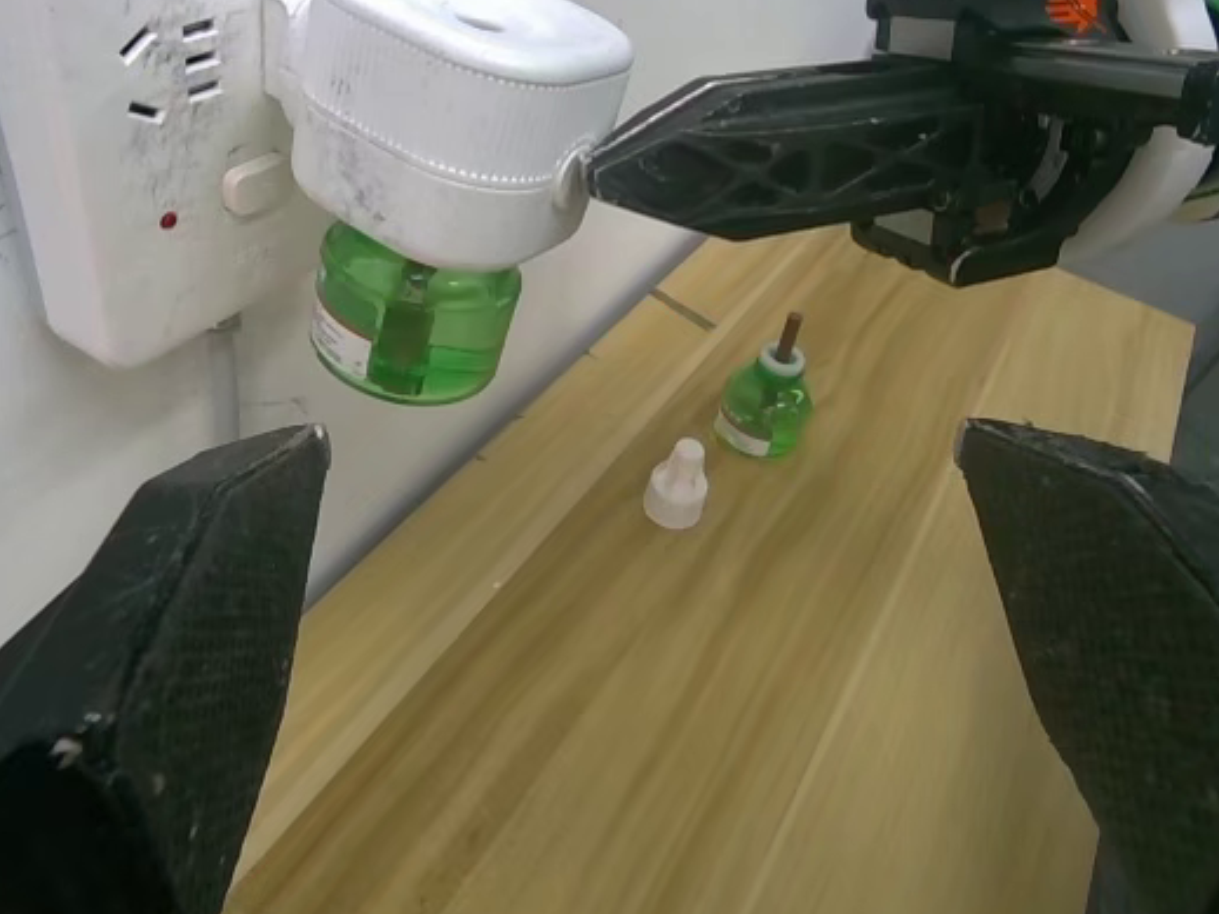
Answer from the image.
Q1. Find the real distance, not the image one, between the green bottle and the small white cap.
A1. Around 24.8 cm.

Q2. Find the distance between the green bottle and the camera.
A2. Around 18.0 cm.

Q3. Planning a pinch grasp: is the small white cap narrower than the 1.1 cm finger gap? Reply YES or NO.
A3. NO.

